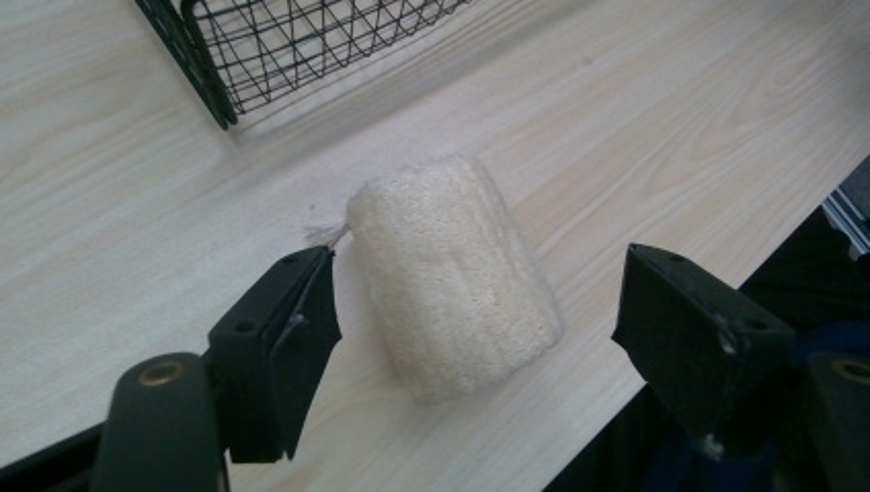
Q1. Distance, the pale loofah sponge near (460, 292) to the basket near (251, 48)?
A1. A string stretched from the pale loofah sponge near (460, 292) to the basket near (251, 48) would measure 155mm.

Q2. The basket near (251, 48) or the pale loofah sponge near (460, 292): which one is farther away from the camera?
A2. Of the basket near (251, 48) and the pale loofah sponge near (460, 292), the one farther from the camera is the basket.

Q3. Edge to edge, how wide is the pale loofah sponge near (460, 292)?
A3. The pale loofah sponge near (460, 292) measures 57mm across.

